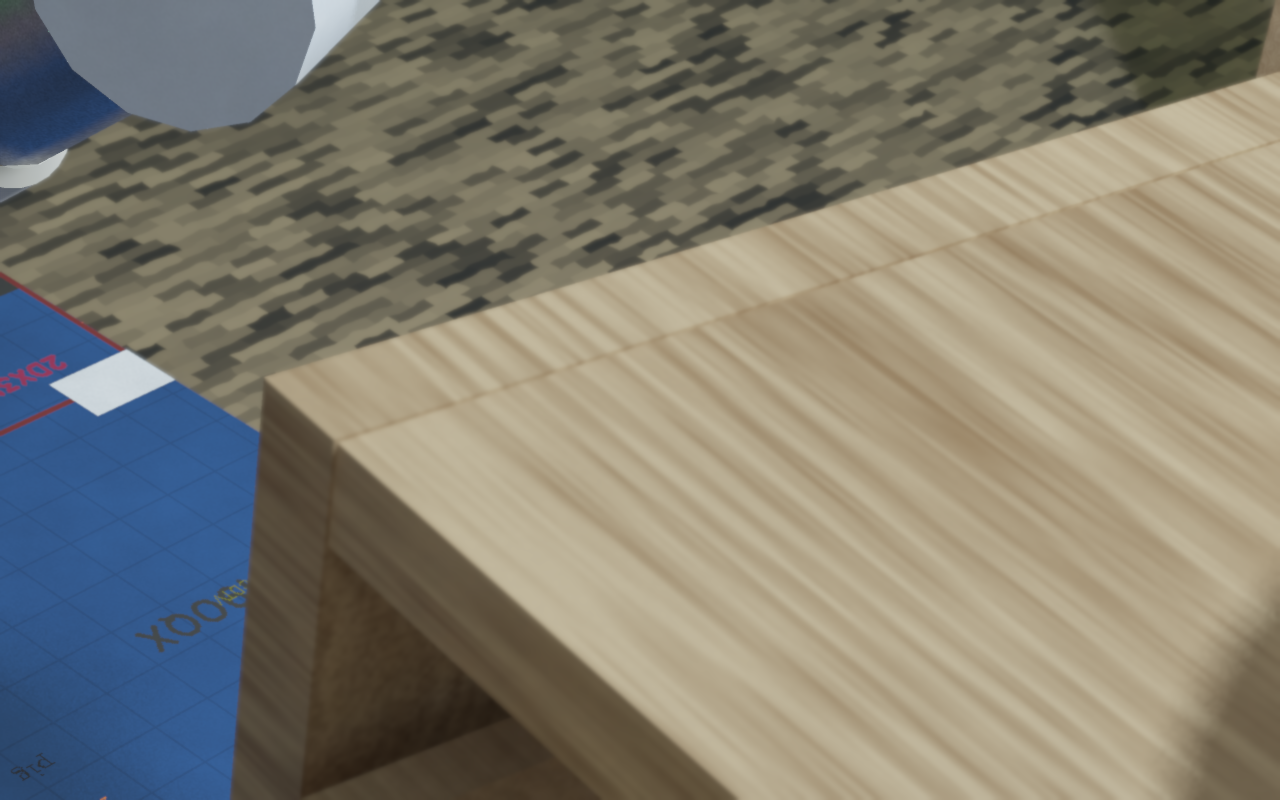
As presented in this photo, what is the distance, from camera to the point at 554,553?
335mm

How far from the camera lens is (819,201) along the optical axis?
273.6cm

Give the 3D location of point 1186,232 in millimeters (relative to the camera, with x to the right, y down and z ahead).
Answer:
(66, -20, 407)

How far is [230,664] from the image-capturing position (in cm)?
100.8

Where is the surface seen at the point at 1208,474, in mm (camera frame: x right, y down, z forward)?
(61, 8, 362)

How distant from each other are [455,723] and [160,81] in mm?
261

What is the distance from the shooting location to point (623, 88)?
2.856 meters

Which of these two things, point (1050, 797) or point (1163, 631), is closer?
point (1050, 797)

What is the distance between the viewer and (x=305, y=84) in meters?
2.790

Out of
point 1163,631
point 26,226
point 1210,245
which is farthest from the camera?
point 26,226

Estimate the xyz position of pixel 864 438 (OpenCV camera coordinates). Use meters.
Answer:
(0.024, 0.004, 0.360)

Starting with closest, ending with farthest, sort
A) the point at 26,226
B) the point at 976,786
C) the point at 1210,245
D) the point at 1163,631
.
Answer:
the point at 976,786, the point at 1163,631, the point at 1210,245, the point at 26,226

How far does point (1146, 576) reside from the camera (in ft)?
1.131

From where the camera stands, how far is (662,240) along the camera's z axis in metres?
2.652

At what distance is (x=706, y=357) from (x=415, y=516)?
46 mm

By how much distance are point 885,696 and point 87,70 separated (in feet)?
1.098

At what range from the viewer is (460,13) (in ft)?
9.624

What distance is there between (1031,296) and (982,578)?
5.8cm

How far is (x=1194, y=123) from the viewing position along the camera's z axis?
0.430m

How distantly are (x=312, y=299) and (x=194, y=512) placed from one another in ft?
4.759

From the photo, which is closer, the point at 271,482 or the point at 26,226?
the point at 271,482

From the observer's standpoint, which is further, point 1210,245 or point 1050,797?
point 1210,245

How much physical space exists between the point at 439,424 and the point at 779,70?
101.94 inches
